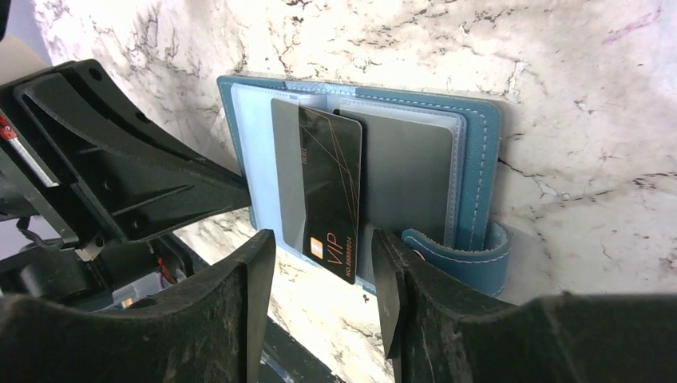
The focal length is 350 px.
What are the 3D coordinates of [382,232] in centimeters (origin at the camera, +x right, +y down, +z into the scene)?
(1.6, 1.5, 13.5)

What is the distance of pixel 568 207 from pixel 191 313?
10.7 centimetres

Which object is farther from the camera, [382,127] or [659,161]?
[382,127]

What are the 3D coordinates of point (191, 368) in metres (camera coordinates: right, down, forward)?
(-0.027, 0.032, 0.062)

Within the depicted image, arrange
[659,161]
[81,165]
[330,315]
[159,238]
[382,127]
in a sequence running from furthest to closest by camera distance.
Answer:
[159,238], [330,315], [81,165], [382,127], [659,161]

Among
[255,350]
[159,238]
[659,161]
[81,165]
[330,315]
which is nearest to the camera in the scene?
[659,161]

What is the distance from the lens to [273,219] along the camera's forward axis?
0.672ft

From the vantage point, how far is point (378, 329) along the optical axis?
0.195 meters

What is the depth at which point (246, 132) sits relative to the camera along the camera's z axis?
0.628 feet

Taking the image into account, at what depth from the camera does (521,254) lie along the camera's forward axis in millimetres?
120

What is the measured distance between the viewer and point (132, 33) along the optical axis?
0.273 meters

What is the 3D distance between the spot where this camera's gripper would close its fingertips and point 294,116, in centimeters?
5.5

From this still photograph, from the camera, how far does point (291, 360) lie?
29.5 centimetres

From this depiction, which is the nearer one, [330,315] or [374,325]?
[374,325]

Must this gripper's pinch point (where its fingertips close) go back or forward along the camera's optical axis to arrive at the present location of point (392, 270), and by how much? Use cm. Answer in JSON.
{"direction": "back", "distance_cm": 4.8}

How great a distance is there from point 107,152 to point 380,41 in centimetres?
16.1

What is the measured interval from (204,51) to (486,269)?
0.650 ft

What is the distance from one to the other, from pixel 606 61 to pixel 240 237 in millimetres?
247

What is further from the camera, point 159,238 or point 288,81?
point 159,238

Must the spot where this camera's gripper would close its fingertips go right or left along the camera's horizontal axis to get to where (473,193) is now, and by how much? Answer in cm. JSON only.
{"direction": "right", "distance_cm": 5.1}

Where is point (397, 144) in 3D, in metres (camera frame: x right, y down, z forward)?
(0.021, -0.018, 0.126)

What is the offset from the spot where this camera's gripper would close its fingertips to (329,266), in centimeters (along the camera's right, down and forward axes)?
(0.1, 2.0, 3.3)

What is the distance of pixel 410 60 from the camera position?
122 millimetres

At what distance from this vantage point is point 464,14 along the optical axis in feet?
0.344

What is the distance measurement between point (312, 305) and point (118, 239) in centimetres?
12.9

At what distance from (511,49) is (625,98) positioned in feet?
0.104

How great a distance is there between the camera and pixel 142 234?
0.213m
